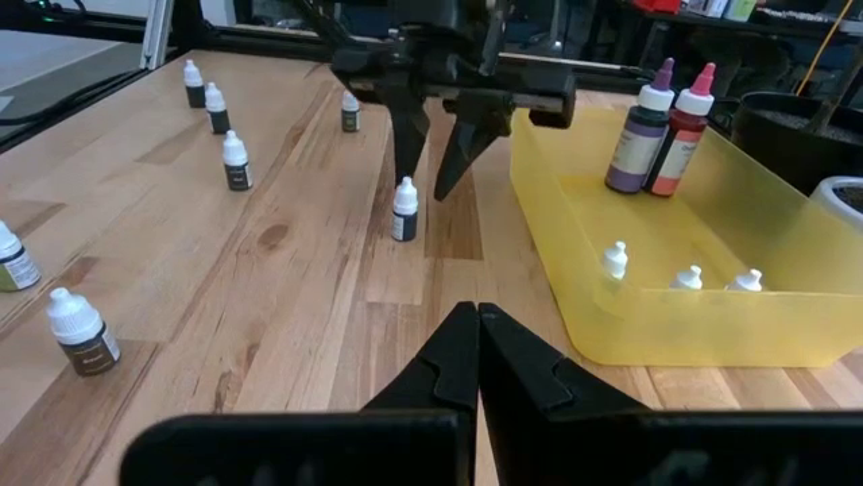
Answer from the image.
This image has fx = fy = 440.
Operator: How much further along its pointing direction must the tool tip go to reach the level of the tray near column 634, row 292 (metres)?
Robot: 0.100
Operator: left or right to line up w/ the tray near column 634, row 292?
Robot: right
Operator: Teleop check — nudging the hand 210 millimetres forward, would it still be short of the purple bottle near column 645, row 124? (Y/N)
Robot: Y
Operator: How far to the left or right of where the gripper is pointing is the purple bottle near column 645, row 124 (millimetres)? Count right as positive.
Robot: +182
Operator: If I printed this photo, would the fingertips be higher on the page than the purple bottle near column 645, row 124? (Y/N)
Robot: N
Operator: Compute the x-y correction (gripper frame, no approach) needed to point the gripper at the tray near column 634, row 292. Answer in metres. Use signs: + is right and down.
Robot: [+0.092, +0.043]
